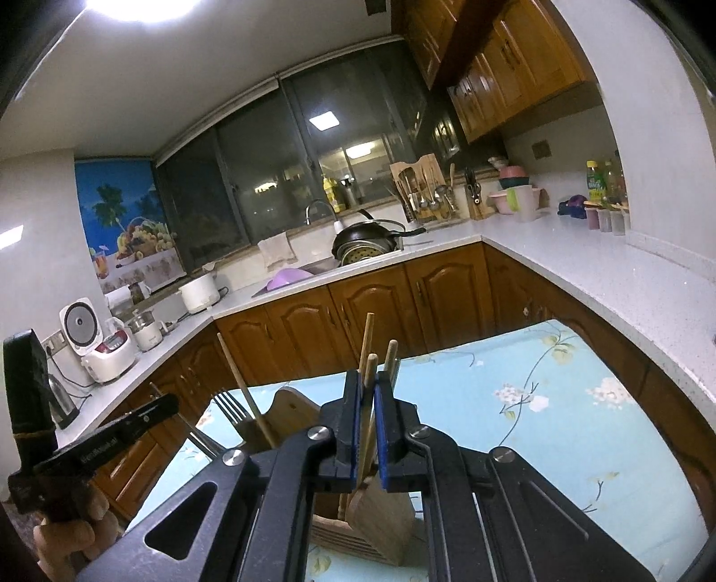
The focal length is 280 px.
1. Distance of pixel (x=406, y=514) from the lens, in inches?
7.8 in or so.
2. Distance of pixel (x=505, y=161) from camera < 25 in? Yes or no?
No
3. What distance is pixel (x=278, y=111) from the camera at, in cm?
153.4 cm.
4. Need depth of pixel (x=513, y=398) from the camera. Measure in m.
0.326 m from the camera.
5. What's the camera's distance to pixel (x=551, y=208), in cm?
Looks like 116.3 cm.
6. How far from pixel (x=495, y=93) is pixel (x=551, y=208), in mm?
Just about 682 mm.
